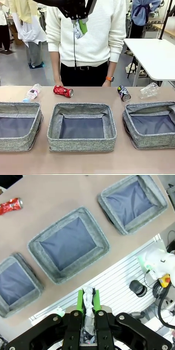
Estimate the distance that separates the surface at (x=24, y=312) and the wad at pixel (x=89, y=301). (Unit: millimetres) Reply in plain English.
About 645 millimeters apart.
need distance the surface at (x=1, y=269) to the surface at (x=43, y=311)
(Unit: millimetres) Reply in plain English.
I get 397 millimeters.
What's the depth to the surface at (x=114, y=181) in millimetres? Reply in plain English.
That's 543 millimeters.
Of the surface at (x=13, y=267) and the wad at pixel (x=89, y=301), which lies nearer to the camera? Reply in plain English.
The wad at pixel (x=89, y=301), I think.
